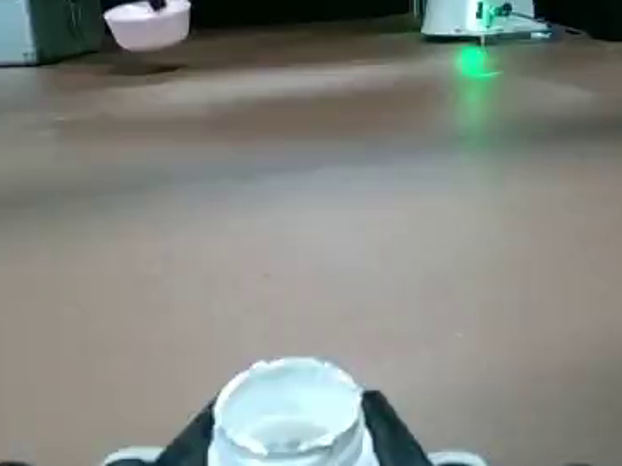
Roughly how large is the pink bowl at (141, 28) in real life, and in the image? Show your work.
True span ~ 10.4 cm
Opposite edges: (110, 29), (189, 22)
Span in pixels = sqrt((189 - 110)**2 + (29 - 22)**2) = 79 px
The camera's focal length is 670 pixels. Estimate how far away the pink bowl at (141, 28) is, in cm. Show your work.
Distance from the camera = focal length * true span / span in pixels = 670 * 10.4 / 79 = 88.2 cm
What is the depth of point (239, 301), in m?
0.276
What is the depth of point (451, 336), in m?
0.241
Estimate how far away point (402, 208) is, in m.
0.370
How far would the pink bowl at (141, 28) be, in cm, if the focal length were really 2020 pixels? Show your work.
Distance from the camera = focal length * true span / span in pixels = 2020 * 10.4 / 79 = 265.9 cm
